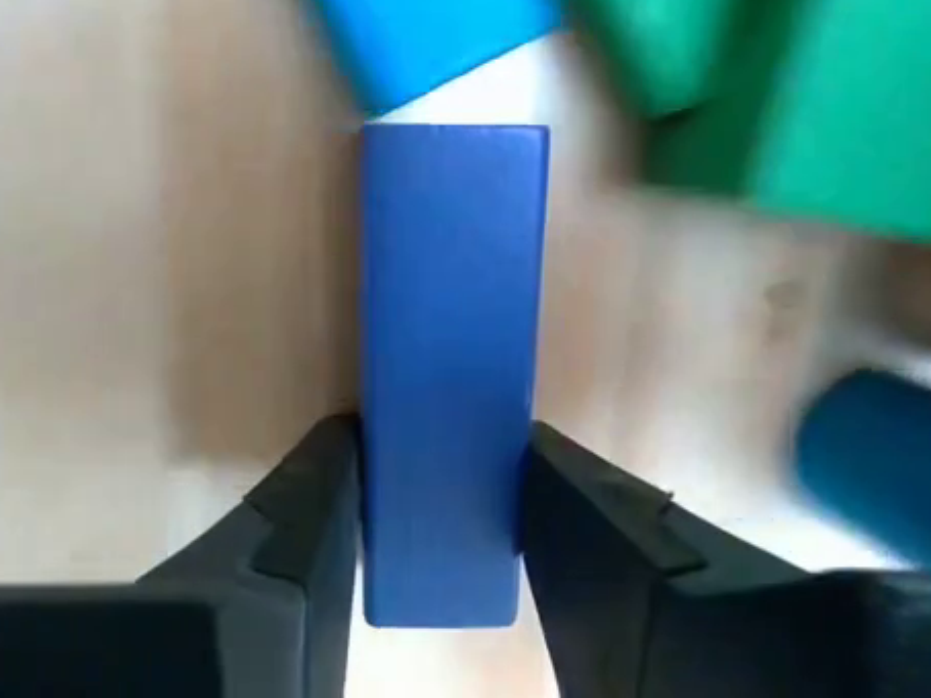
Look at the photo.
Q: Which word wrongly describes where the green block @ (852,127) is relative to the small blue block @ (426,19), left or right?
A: Left
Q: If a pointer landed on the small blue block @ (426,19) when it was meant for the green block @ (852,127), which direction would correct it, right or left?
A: Right
